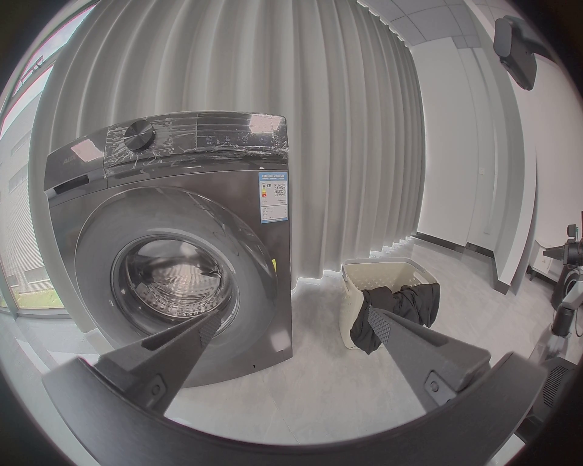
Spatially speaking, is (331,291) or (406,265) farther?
(331,291)

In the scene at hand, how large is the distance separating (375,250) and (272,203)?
4.767ft

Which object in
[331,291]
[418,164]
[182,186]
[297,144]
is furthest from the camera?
[418,164]

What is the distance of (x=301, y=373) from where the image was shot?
0.499 metres

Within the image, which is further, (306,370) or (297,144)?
(297,144)

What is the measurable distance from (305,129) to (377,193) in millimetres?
777

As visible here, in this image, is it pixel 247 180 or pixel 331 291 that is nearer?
pixel 247 180

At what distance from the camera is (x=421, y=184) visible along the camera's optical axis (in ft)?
5.512

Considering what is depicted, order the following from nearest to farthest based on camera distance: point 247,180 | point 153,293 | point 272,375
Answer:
point 247,180, point 153,293, point 272,375

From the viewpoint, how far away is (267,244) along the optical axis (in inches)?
14.37

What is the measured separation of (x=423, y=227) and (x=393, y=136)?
141.1 centimetres

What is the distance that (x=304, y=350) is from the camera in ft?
1.983

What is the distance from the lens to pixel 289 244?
39.4cm

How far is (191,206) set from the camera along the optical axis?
239mm

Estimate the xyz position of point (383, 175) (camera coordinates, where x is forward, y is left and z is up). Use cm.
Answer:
(125.6, -82.8, 51.6)

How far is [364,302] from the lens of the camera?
458 mm

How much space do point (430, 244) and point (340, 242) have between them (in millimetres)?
1562

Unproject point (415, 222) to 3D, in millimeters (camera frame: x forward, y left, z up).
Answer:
(1845, -1722, 148)

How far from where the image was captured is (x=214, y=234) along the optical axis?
275mm

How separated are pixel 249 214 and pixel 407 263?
2.527 ft

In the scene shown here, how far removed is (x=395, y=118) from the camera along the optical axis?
44.89 inches

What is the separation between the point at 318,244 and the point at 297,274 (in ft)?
0.856

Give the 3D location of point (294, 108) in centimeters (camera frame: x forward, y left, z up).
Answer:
(68.0, -1.8, 63.6)
